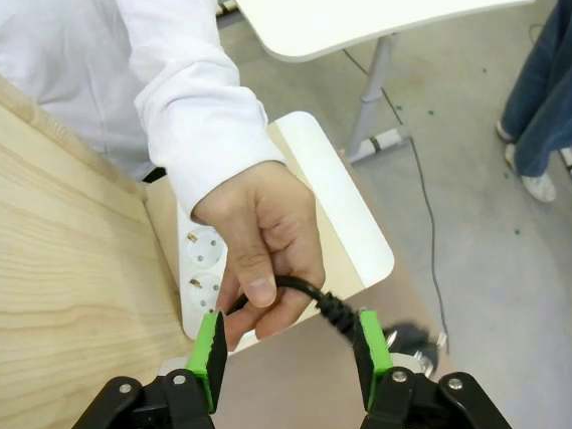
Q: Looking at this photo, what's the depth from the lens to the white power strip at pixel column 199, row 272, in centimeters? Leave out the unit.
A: 31.5
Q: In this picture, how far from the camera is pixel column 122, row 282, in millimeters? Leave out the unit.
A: 233
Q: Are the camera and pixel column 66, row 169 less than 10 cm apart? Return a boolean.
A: False
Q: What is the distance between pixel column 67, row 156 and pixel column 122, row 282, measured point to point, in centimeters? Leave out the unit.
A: 10.0
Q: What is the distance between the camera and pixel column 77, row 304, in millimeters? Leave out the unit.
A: 166
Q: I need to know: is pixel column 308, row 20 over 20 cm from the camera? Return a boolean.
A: True
